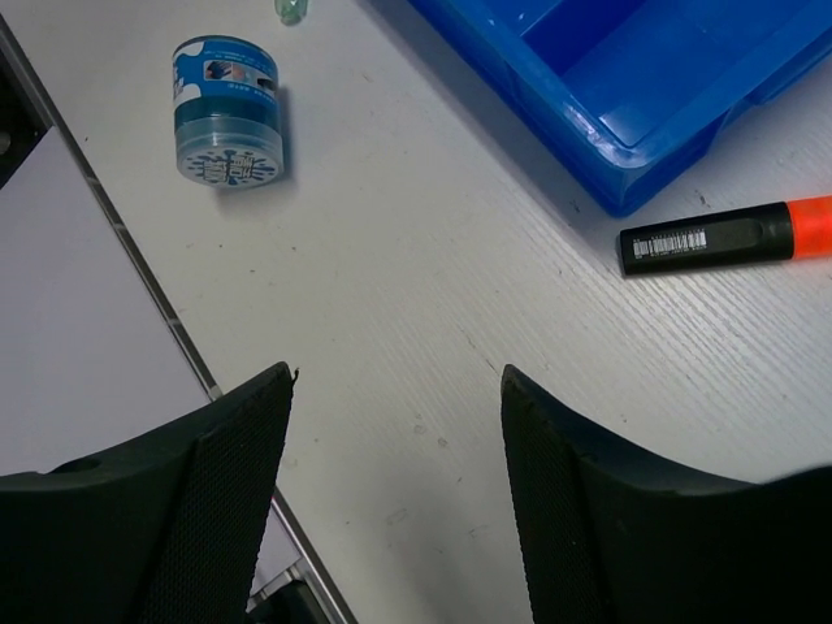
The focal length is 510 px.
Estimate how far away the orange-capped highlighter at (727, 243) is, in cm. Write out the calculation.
Physical size ≈ 2.5 cm
Edge pixels: (724, 213), (730, 264)
Apparent size = sqrt((730 - 724)^2 + (264 - 213)^2) = 51 px
Distance from the camera = focal length * physical size / apparent size = 510 * 2.5 / 51 = 25.0 cm
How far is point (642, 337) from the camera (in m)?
0.260
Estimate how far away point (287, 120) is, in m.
0.345
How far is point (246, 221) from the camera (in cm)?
34.9
